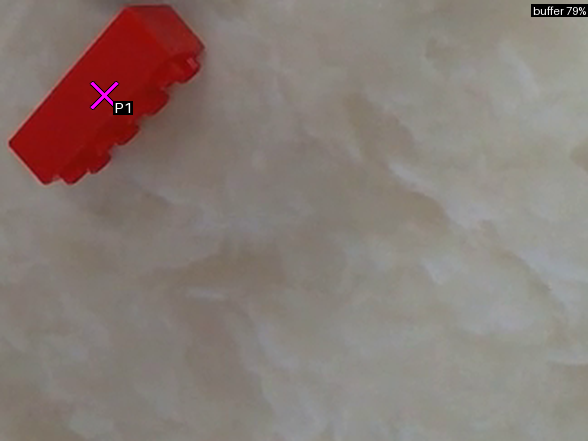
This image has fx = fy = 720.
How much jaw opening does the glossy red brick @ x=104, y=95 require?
2.9 centimetres
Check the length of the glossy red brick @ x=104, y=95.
6.9 centimetres
